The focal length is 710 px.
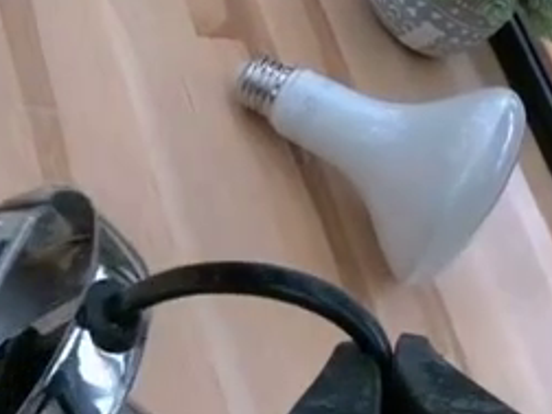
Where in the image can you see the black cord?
(353, 323)

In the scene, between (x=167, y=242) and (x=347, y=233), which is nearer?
(x=167, y=242)

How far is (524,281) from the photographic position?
388mm

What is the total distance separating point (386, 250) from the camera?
0.311m

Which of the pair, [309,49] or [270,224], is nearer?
[270,224]

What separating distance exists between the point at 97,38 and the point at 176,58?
36 mm

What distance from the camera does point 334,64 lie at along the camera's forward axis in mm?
387

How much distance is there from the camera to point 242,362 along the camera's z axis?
0.275 meters

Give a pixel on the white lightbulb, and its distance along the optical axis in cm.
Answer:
(395, 141), 29.5 cm

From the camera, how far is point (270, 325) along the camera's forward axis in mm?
290

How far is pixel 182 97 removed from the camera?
321 millimetres

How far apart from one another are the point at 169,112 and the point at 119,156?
3.5 cm

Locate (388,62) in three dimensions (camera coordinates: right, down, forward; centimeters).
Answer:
(6.5, -8.2, 41.3)

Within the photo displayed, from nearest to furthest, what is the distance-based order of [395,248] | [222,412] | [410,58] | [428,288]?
[222,412] < [395,248] < [428,288] < [410,58]

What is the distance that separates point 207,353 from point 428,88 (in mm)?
229

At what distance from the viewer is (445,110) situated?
0.293 metres

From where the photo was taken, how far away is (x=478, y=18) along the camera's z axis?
1.281ft

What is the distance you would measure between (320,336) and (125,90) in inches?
5.16

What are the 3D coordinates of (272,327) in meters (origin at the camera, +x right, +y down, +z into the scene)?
(-0.001, 0.049, 0.290)
